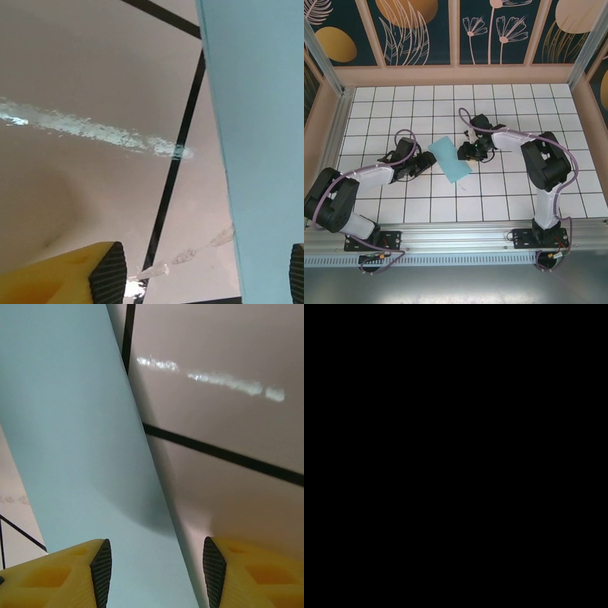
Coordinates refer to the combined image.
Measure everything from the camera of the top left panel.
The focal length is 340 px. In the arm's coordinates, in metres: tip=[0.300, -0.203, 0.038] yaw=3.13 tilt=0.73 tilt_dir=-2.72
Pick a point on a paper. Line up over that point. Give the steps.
Paper: at (290, 97)
Spot straight below the gripper: (151, 221)
Offset right in the image ~ 0.070 m
Offset up in the image ~ 0.040 m
Image right, in the arm's axes = (cos(yaw), sin(yaw)) = (cos(3.13), sin(3.13)) = (-1.000, 0.012)
Image up, in the arm's axes = (-sin(yaw), cos(yaw)) = (-0.012, -1.000)
Move = offset right * image right + offset up * image up = 0.070 * (-1.000, 0.012) + 0.040 * (-0.012, -1.000) = (-0.070, -0.039) m
New position = tip + move = (0.300, -0.203) + (-0.070, -0.039) = (0.230, -0.242) m
Length of the move = sqrt((-0.070)**2 + (-0.039)**2) = 0.080 m
Lined up to begin with (within 0.02 m)? 0.080 >= 0.02, so no
